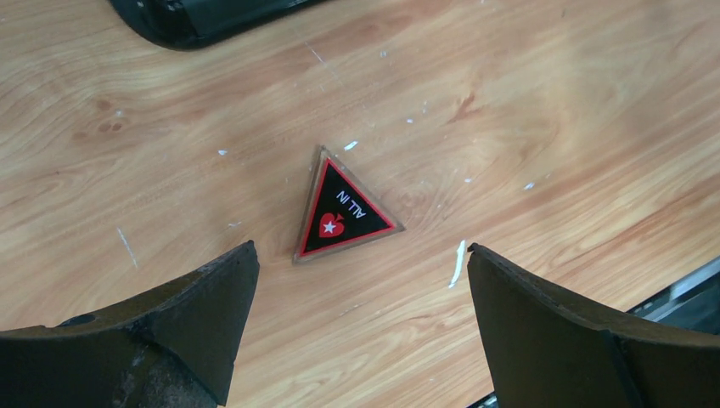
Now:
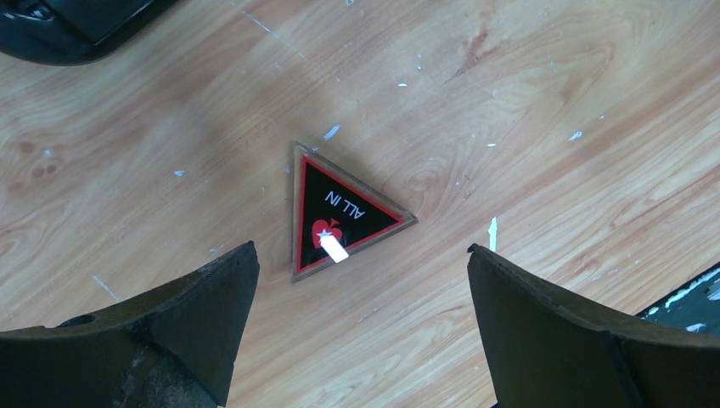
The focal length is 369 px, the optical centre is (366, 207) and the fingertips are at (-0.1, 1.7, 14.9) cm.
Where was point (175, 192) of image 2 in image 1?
[214, 168]
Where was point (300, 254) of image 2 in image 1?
[306, 240]
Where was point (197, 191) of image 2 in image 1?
[232, 171]
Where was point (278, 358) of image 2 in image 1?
[261, 340]
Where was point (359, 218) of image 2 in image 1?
[360, 218]
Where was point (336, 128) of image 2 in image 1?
[355, 143]
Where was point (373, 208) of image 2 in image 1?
[372, 212]
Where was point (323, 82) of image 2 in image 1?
[352, 106]
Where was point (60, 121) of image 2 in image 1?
[139, 90]
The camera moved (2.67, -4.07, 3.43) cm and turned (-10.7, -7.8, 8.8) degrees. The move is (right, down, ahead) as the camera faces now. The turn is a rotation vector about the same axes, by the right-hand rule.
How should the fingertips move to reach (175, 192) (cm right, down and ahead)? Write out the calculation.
Match in image 1: (214, 168)
Lens distortion: small
With the camera's turn undone = (214, 168) rotated by (10.7, 7.8, -8.8) degrees = (257, 120)
Disparity in x = 257 - 175 = 82 px
Pixels from centre = 257 - 366 = -109 px
Depth = (focal length · move right - pixels from centre · move ahead) / disparity = (369 · 2.67 - (-109) · 3.43) / 82 = (985.23 - (-373.87)) / 82 = 1359.1 / 82 = 16.6 cm
Right of the camera = (x - centre x) · depth / focal length = (175 - 366) · 16.6 / 369 = -8.6 cm
Down from the camera = (y - centre y) · depth / focal length = (192 - 207) · 16.6 / 369 = -0.7 cm
From the fingertips = (right, down, depth) - fingertips = (-8.6, -0.7, 16.6) - (-0.1, 1.7, 14.9) = (-8.5, -2.4, 1.7) cm
Between the fingers? no
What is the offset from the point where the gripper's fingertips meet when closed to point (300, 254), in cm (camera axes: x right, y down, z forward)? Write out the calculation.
Match in image 1: (306, 240)
Lens distortion: small
With the camera's turn undone = (306, 240) rotated by (10.7, 7.8, -8.8) degrees = (357, 176)
Disparity in y = 176 - 254 = -78 px
Pixels from centre = 176 - 207 = -31 px
Depth = (focal length · move down - pixels from centre · move ahead) / disparity = (369 · (-4.07) - (-31) · 3.43) / (-78) = (-1501.83 - (-106.33)) / (-78) = -1395.5 / (-78) = 17.9 cm
Right of the camera = (x - centre x) · depth / focal length = (300 - 366) · 17.9 / 369 = -3.2 cm
Down from the camera = (y - centre y) · depth / focal length = (254 - 207) · 17.9 / 369 = 2.3 cm
From the fingertips = (right, down, depth) - fingertips = (-3.2, 2.3, 17.9) - (-0.1, 1.7, 14.9) = (-3.1, 0.6, 3.0) cm
Between the fingers? no
